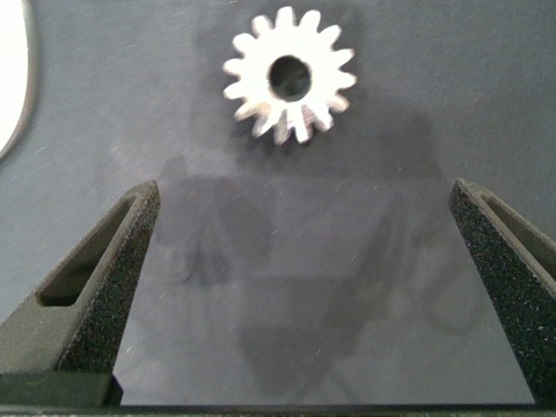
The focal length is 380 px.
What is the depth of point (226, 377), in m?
0.210
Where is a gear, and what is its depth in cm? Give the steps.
Pixel: (290, 85)
Opposite edges: (253, 115), (332, 26)
Apparent size = √((332 - 253)² + (115 - 26)²) = 119 px
Actual size ≈ 3.8 cm
Distance from the camera = focal length · actual size / apparent size = 380 · 3.8 / 119 = 12.1 cm
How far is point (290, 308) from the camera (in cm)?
18.9
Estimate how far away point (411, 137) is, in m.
0.152
